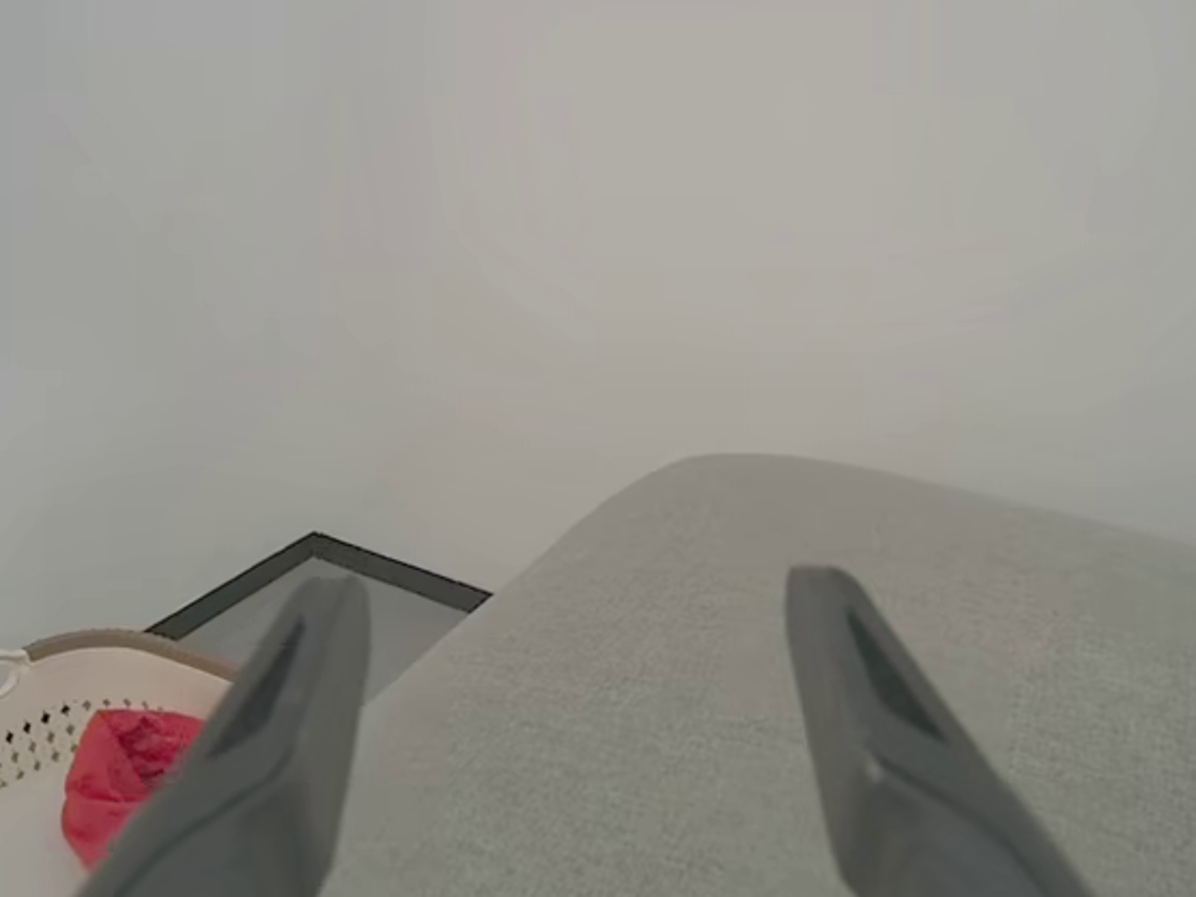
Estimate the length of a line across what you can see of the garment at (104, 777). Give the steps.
Actual size ≈ 9.1 cm
Opposite edges: (64, 832), (157, 708)
Size in pixels = sqrt((157 - 64)^2 + (832 - 708)^2) = 155 px
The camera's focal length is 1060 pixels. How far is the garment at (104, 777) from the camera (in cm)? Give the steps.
Distance from the camera = focal length * actual size / size in pixels = 1060 * 9.1 / 155 = 62.2 cm
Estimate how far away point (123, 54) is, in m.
0.79
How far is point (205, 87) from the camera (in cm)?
86.5
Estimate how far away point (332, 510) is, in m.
1.14
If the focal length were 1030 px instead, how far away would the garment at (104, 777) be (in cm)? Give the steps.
Distance from the camera = focal length * actual size / size in pixels = 1030 * 9.1 / 155 = 60.5 cm
